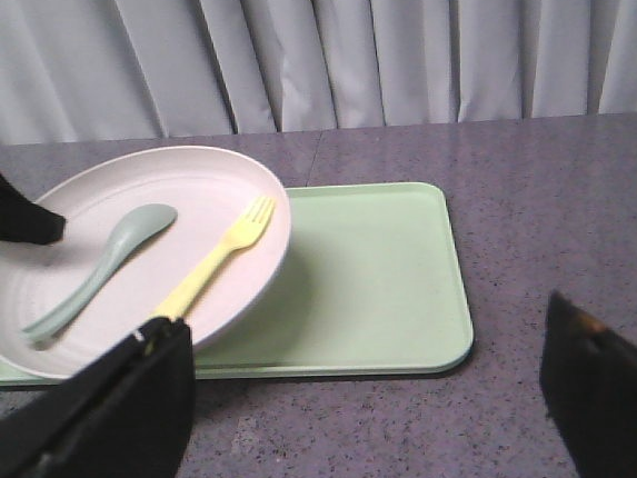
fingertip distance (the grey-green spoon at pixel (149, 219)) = 37 cm
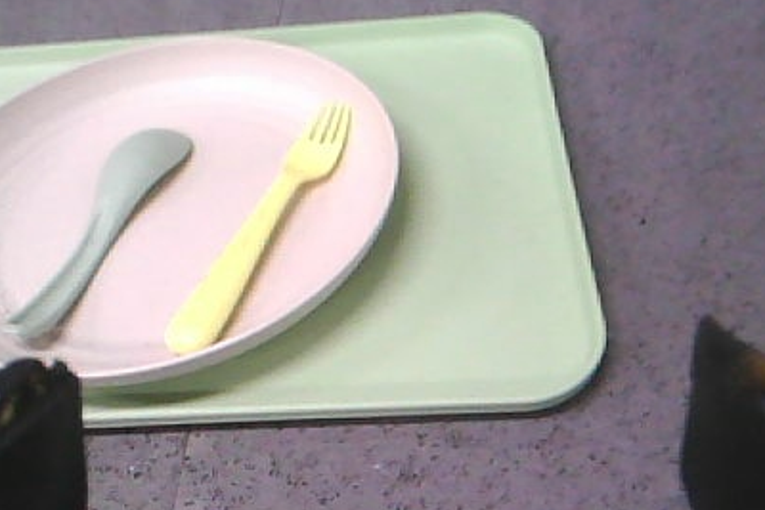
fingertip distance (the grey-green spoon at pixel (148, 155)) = 37 cm
